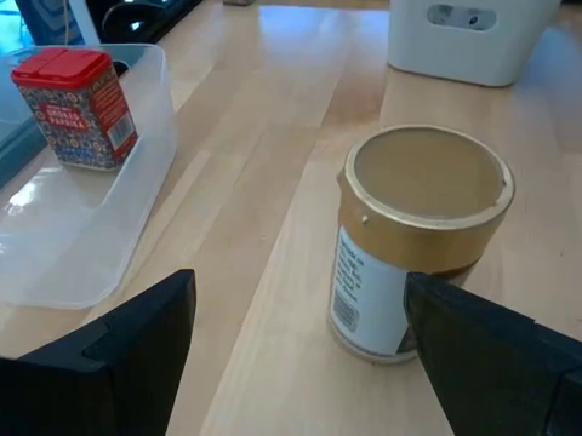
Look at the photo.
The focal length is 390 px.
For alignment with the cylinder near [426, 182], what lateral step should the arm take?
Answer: Right: 5.2 centimetres
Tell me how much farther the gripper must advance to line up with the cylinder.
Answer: 4.3 centimetres
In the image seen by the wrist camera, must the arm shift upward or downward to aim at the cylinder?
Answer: Up
